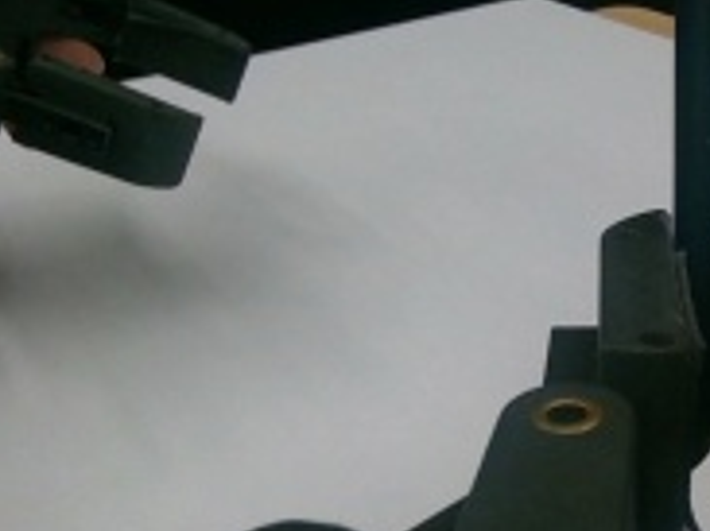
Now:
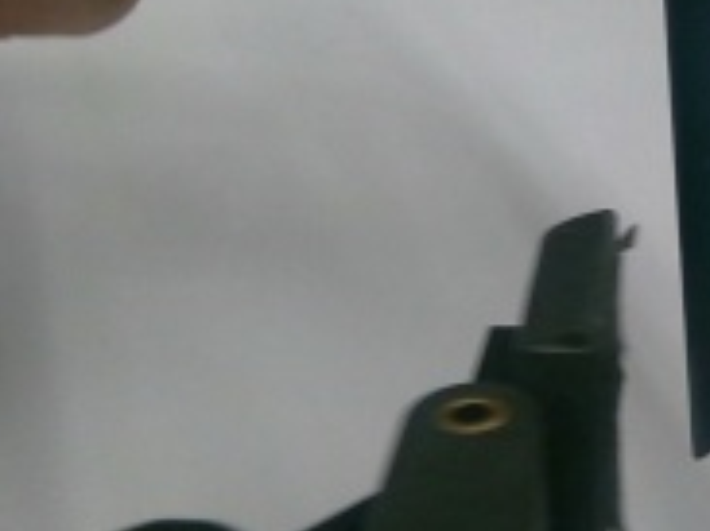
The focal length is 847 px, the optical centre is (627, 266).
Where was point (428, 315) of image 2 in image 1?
[193, 383]
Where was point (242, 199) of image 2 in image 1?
[37, 334]
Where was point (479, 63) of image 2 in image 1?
[245, 184]
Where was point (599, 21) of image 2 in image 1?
[356, 124]
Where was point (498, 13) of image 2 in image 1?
[264, 139]
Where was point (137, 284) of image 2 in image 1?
out of view
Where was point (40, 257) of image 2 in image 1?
out of view
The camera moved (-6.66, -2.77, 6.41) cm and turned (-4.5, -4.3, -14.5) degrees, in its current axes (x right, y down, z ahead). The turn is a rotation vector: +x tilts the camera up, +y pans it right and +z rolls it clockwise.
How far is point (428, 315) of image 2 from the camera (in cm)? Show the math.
In image 1: (193, 383)
Lens distortion: small
With the camera's turn undone = (193, 383) rotated by (4.5, 4.3, 14.5) degrees = (264, 214)
Parallax in x = 264 - 428 = -164 px
Pixels from centre = 264 - 627 = -363 px
Depth = (focal length × move right - pixels from centre × move ahead) / parallax = (847 × (-6.66) - (-363) × 6.41) / (-164) = (-5641.02 - (-2326.83)) / (-164) = -3314.19 / (-164) = 20.2 cm
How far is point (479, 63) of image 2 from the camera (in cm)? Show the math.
In image 1: (245, 184)
Lens distortion: small
With the camera's turn undone = (245, 184) rotated by (4.5, 4.3, 14.5) degrees = (354, 36)
Parallax in x = 354 - 479 = -125 px
Pixels from centre = 354 - 627 = -273 px
Depth = (focal length × move right - pixels from centre × move ahead) / parallax = (847 × (-6.66) - (-273) × 6.41) / (-125) = (-5641.02 - (-1749.93)) / (-125) = -3891.09 / (-125) = 31.1 cm
